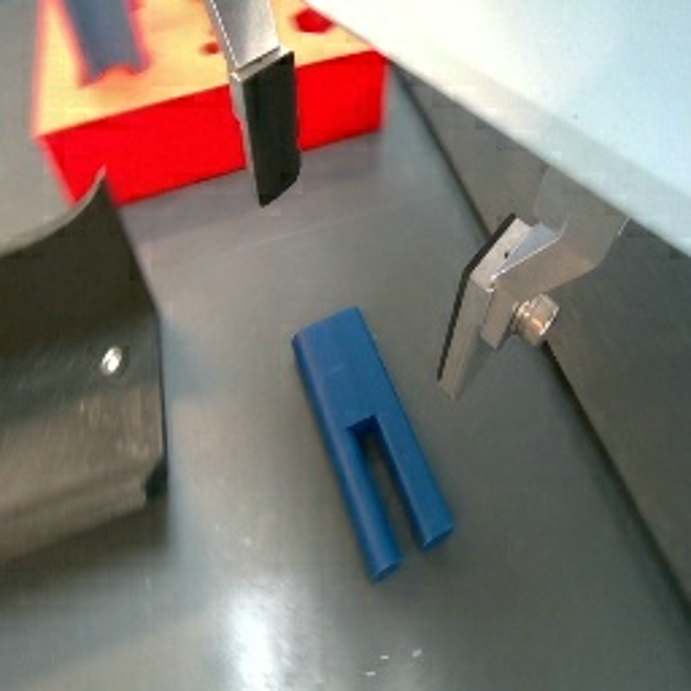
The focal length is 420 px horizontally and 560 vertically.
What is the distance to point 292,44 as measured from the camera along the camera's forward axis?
290 mm

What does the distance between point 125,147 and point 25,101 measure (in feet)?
0.524

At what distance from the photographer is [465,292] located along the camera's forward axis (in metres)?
0.109

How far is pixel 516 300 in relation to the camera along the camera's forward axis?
0.100m

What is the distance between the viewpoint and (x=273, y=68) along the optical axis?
13.2cm

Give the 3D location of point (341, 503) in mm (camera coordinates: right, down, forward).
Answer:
(2, 56, 197)

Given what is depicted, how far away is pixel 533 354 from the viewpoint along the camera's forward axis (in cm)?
23.5

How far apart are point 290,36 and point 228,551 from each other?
0.845 ft

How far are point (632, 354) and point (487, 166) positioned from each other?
0.128 meters

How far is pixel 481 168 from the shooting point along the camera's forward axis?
27.9cm

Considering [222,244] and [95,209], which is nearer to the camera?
[95,209]

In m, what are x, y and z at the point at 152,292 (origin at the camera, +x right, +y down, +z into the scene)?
(-0.106, -0.023, 0.240)

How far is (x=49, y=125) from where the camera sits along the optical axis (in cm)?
24.9

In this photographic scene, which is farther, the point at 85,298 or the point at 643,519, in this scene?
the point at 85,298

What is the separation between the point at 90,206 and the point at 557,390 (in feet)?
0.795

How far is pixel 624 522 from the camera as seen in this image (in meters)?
0.192

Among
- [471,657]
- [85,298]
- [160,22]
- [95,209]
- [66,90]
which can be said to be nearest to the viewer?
[471,657]

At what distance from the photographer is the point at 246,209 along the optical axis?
0.288m

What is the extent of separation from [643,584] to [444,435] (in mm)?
95

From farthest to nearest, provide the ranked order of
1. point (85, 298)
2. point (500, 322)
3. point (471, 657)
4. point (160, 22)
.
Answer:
1. point (160, 22)
2. point (85, 298)
3. point (471, 657)
4. point (500, 322)

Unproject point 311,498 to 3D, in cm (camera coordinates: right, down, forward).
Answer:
(-1.2, 5.4, 19.8)

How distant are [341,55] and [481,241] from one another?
0.134m

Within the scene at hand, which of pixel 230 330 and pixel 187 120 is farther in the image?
pixel 187 120
